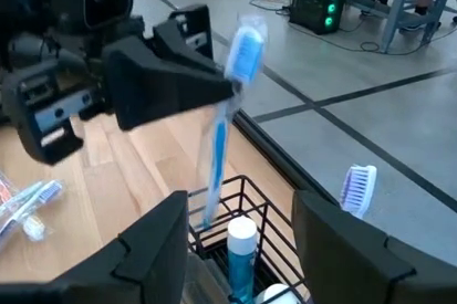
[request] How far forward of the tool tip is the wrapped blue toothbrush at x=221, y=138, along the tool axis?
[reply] Roughly 130 millimetres.
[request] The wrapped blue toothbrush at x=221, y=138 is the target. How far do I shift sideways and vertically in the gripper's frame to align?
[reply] Left by 3 millimetres and down by 25 millimetres.
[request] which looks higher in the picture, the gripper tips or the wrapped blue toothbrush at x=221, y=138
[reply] The wrapped blue toothbrush at x=221, y=138.
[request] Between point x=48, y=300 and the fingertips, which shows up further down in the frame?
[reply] Point x=48, y=300.
